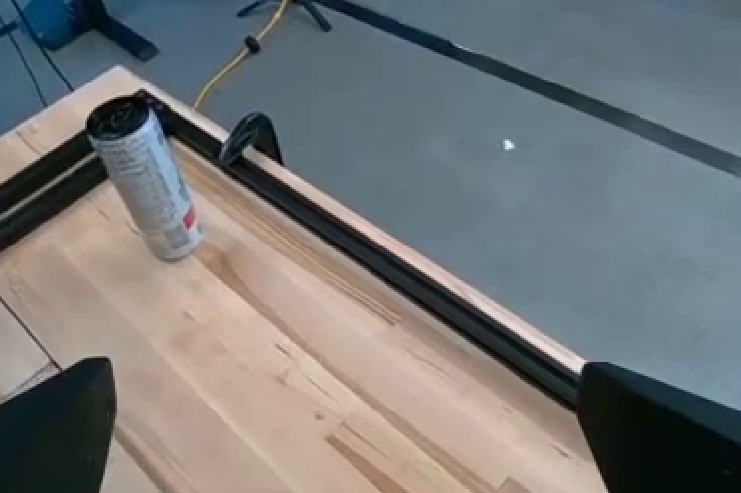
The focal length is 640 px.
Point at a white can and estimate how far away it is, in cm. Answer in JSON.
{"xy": [124, 132], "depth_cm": 52.2}
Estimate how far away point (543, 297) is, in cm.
156.2
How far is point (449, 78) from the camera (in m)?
2.158
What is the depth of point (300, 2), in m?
2.594
